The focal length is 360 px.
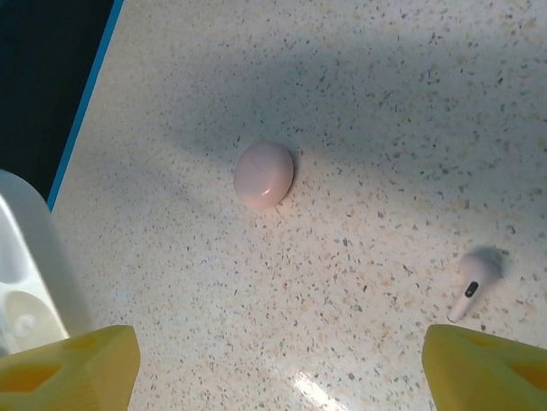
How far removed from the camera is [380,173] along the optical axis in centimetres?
20.6

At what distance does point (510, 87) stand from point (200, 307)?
25.1 cm

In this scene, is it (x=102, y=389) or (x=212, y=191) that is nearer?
(x=102, y=389)

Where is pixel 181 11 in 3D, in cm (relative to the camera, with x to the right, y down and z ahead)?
(-10.9, -22.9, 41.8)

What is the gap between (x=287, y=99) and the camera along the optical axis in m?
0.27

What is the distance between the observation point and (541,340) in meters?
0.14

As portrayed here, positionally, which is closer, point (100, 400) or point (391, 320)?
point (100, 400)

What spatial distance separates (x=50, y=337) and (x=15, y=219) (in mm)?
35

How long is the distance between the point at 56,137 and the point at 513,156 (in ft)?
2.23

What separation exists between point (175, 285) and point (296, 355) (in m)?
0.14

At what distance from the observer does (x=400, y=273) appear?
0.19m

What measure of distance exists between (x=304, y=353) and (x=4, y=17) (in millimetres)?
644

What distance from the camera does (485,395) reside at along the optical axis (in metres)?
0.07

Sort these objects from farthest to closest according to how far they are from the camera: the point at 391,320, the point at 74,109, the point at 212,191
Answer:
the point at 74,109 → the point at 212,191 → the point at 391,320

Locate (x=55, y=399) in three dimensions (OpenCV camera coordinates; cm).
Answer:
(-3.8, 3.4, 6.1)

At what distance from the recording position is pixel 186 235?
0.32 metres

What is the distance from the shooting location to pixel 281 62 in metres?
0.28

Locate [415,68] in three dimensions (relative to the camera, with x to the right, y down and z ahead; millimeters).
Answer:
(83, -80, 205)

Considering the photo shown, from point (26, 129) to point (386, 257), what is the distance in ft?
2.09

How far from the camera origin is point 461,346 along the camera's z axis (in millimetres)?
75

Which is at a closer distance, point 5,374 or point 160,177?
point 5,374

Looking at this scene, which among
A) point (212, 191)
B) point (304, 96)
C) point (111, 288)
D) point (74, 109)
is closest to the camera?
point (304, 96)

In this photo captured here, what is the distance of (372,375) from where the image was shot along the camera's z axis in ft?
0.60
